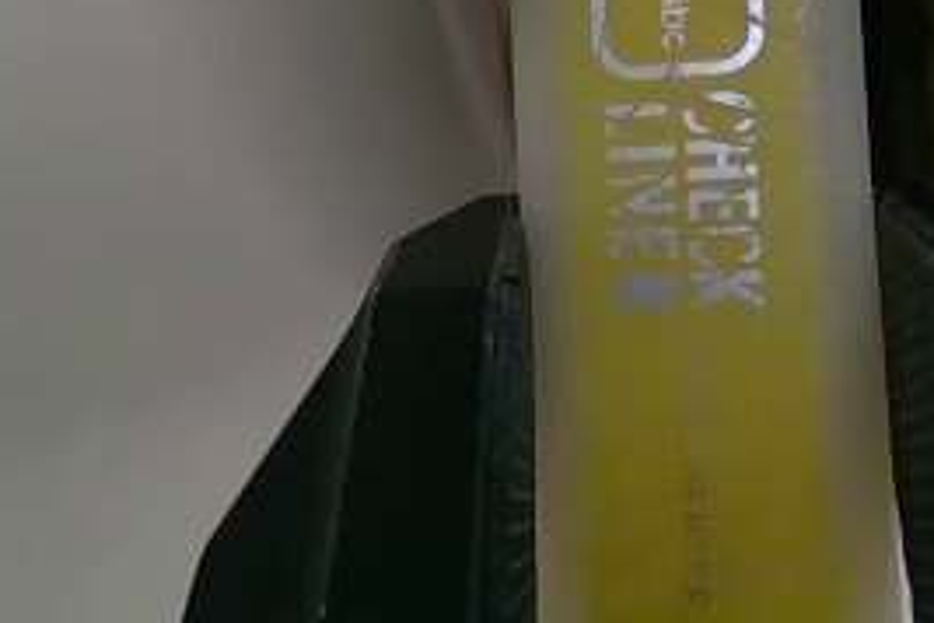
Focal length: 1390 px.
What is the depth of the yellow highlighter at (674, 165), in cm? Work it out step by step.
Actual size ≈ 2.3 cm
Edges: (522, 171), (865, 159)
Apparent size = √((865 − 522)² + (171 − 159)²) = 343 px
Distance from the camera = focal length × actual size / apparent size = 1390 × 2.3 / 343 = 9.3 cm
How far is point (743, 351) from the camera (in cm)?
9.0
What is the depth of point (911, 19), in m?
0.106
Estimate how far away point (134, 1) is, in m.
0.130
